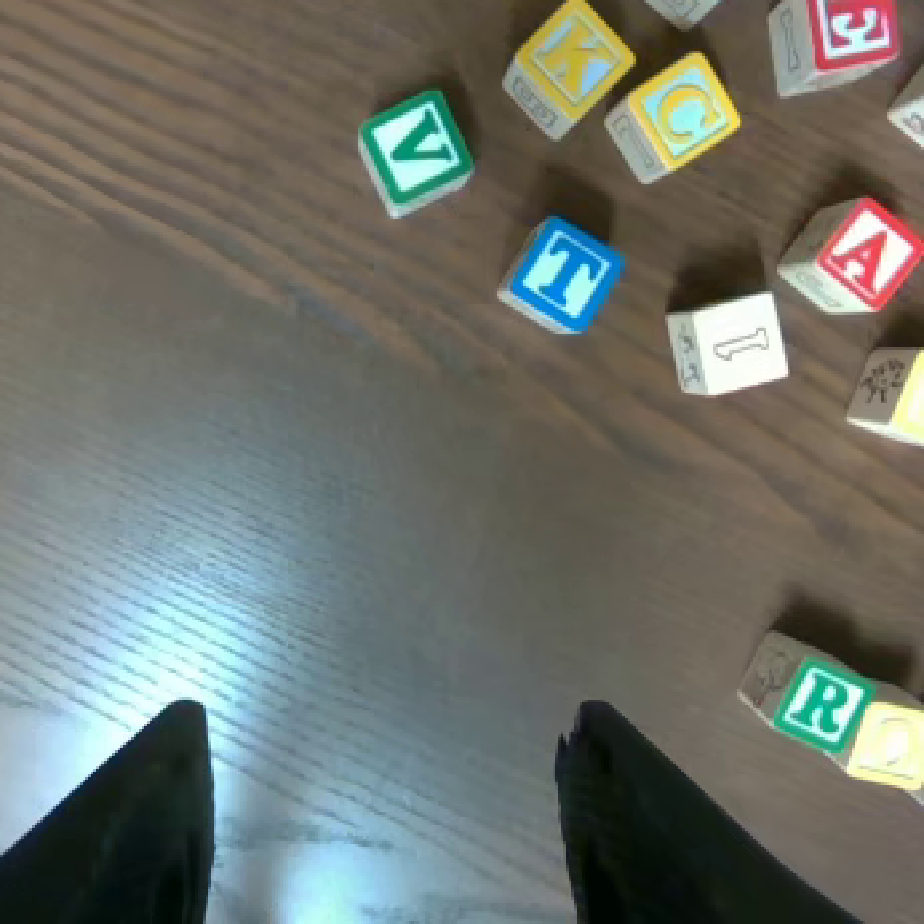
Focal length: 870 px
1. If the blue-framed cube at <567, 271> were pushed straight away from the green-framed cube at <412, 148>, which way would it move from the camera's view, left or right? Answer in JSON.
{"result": "right"}
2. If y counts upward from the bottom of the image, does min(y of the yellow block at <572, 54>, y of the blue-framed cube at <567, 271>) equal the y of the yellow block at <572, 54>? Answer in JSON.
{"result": "no"}
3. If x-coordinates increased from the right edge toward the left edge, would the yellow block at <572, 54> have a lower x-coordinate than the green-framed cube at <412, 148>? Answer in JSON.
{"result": "yes"}
